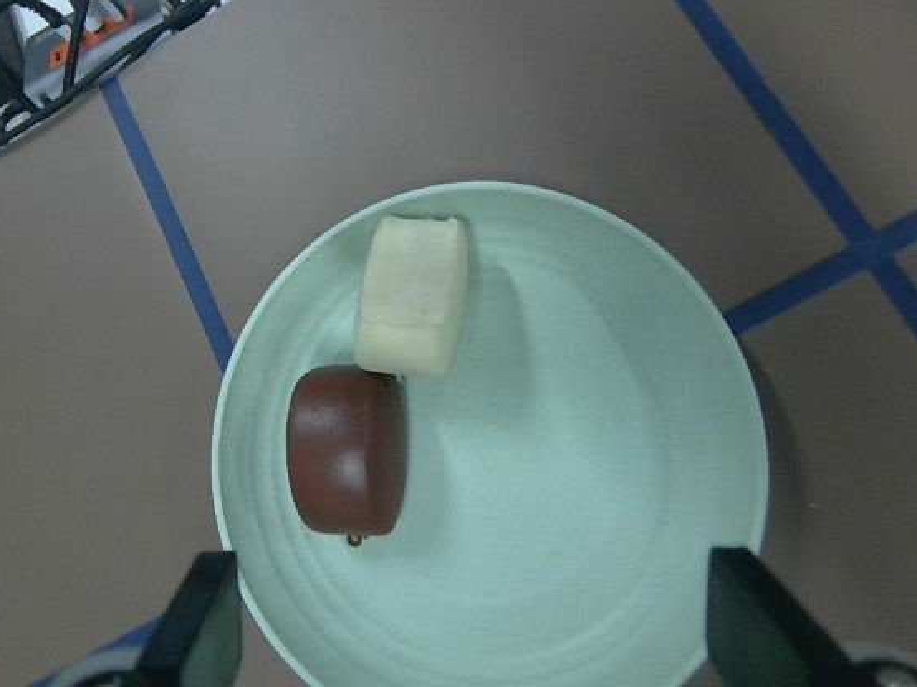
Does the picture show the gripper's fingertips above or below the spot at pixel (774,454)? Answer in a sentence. In the picture, the gripper's fingertips are below the spot at pixel (774,454).
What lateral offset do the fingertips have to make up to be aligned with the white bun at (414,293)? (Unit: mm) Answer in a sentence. The horizontal offset in the image from the tool tip to the white bun at (414,293) is 10 mm left.
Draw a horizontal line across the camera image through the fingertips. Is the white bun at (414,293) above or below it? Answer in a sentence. In the camera image, the white bun at (414,293) is above the fingertips.
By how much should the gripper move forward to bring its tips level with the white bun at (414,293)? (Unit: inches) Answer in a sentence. The axial distance from the jaws to the white bun at (414,293) is 4.4 in.
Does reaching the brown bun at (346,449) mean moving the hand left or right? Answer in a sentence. Aligning the TCP with the brown bun at (346,449) requires a shift to the left.
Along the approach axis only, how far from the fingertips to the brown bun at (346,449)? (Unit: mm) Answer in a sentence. The approach-axis offset between the TCP and the brown bun at (346,449) is 106 mm.
